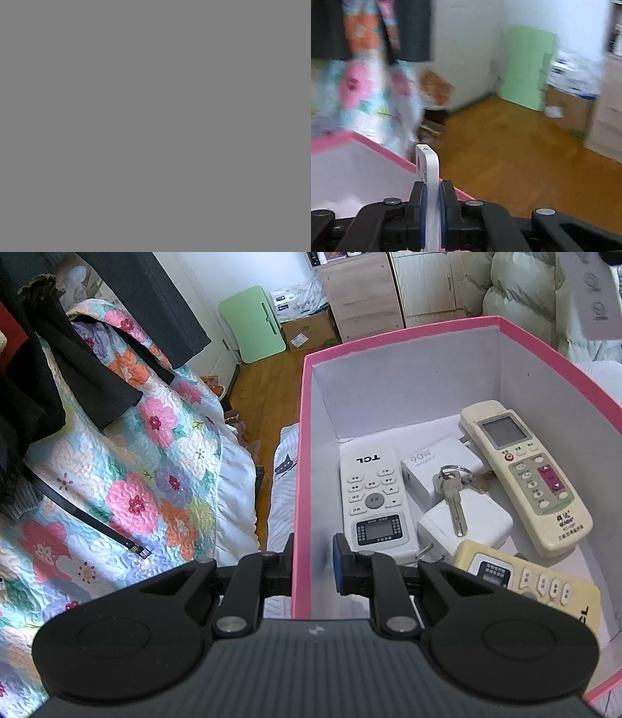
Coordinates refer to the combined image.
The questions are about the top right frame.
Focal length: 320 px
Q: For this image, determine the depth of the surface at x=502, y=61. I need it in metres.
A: Around 2.469 m
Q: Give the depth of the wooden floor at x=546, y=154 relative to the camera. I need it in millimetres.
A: Around 1857 mm
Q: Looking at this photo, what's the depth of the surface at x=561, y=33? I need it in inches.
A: Around 82.4 in
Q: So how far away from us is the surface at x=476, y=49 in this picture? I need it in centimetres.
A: Around 217.9 cm
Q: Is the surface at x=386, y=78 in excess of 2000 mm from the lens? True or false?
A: False
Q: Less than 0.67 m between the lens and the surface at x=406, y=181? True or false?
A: True
